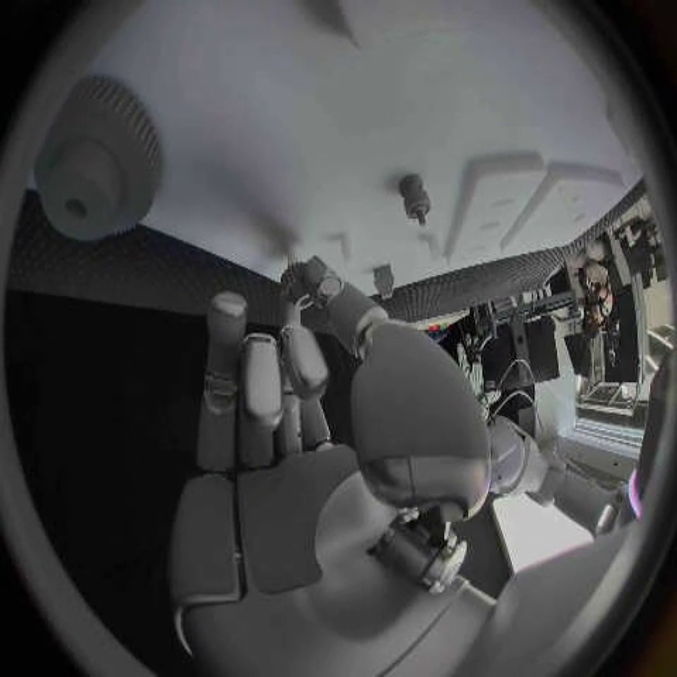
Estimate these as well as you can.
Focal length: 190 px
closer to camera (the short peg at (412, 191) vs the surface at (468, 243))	short peg at (412, 191)
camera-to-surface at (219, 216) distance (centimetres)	8
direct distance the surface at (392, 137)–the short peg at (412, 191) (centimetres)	3
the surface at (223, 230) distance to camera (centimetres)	9
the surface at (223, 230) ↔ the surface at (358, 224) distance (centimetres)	9
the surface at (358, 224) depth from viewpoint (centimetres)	12
